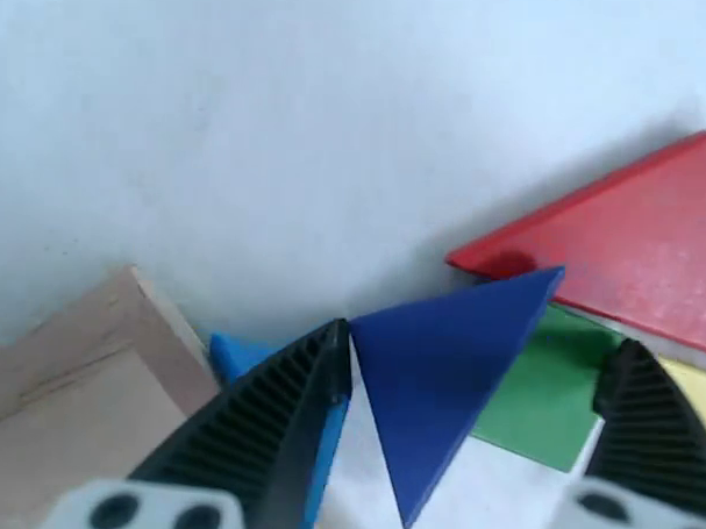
The dark blue triangle at pixel (442, 365) has a depth from the camera of 10.1 cm.
Relative to the camera, the surface at (676, 307) sits at a depth of 11.7 cm.
The camera sees the surface at (128, 2) at a depth of 11.1 cm.
The segment joining the surface at (304, 230) and the surface at (237, 26) has a length of 4.5 cm.
Seen from the camera, the surface at (170, 408) lies at a depth of 12.2 cm.
